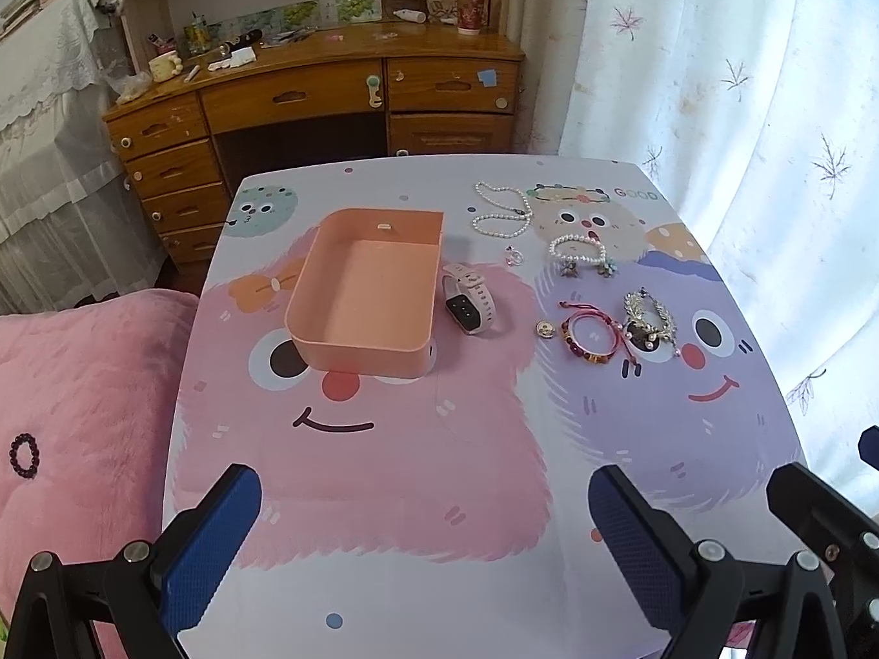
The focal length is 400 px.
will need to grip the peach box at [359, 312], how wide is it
roughly 138 mm
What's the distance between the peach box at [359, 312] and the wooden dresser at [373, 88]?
roughly 760 mm
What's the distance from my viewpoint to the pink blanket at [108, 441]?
roughly 446 mm
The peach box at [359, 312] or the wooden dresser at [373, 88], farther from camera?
the wooden dresser
